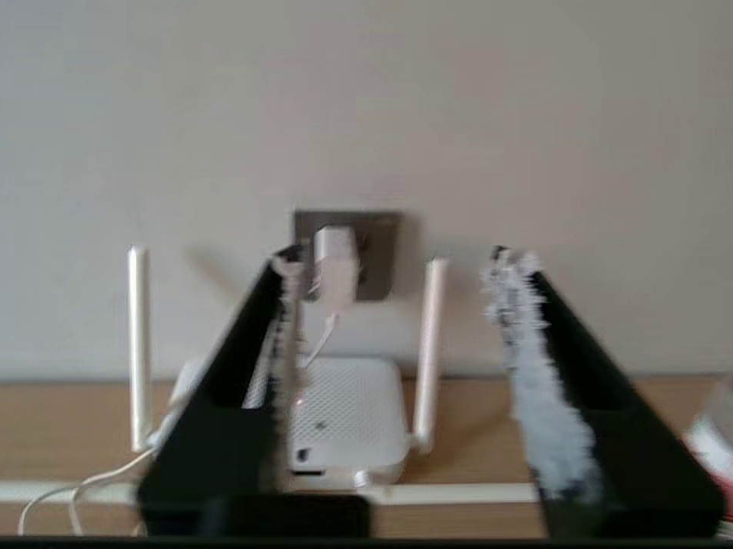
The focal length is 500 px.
From the viewpoint of this photo, the router seen at 345,415 is 0.422 metres away.
From the viewpoint of this photo, the socket plate seen at 379,251 is 0.440 metres away.
From the viewpoint of this photo, point 443,396 is 0.475 metres away.
From the viewpoint of this photo, point 50,216 is 0.408 metres away.
From the viewpoint of this photo, point 378,155 is 0.397 metres away.
